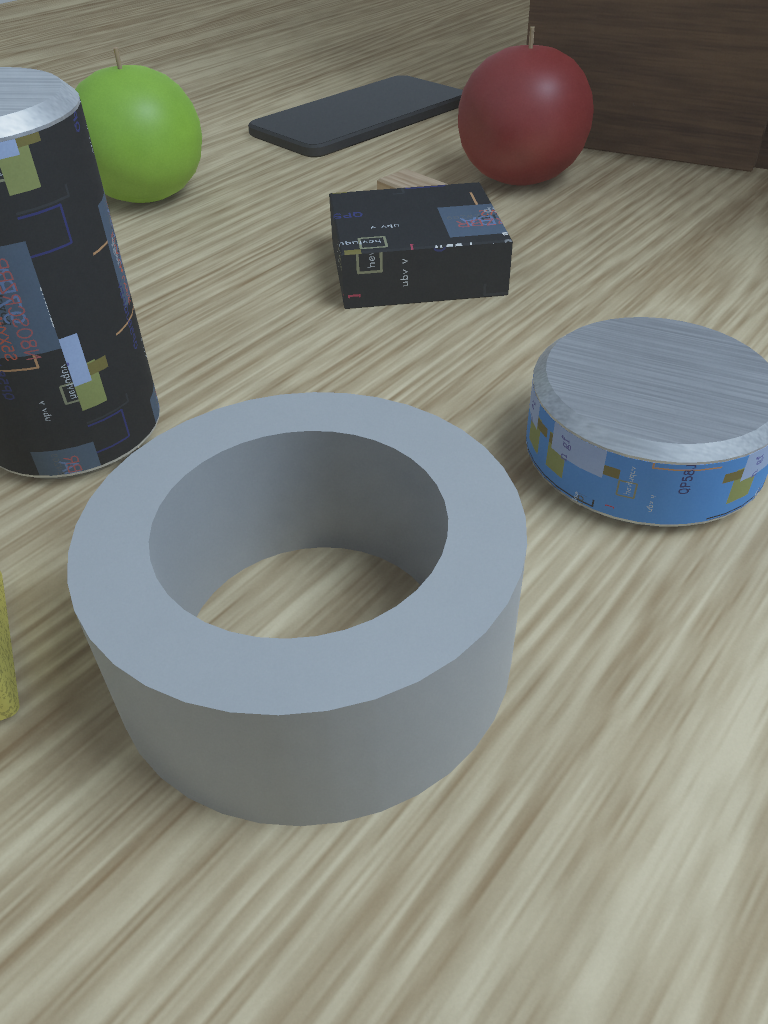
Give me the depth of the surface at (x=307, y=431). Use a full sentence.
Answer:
The surface at (x=307, y=431) is at a depth of 9.3 in.
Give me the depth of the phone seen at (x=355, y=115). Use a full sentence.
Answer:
The phone seen at (x=355, y=115) is at a depth of 22.4 in.
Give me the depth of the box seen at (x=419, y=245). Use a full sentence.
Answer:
The box seen at (x=419, y=245) is at a depth of 14.5 in.
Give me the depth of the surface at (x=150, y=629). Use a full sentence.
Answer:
The surface at (x=150, y=629) is at a depth of 7.2 in.
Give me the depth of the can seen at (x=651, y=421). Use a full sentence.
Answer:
The can seen at (x=651, y=421) is at a depth of 10.1 in.
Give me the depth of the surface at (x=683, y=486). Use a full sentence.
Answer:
The surface at (x=683, y=486) is at a depth of 10.0 in.
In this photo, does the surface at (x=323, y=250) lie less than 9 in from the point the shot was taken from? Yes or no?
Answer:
no
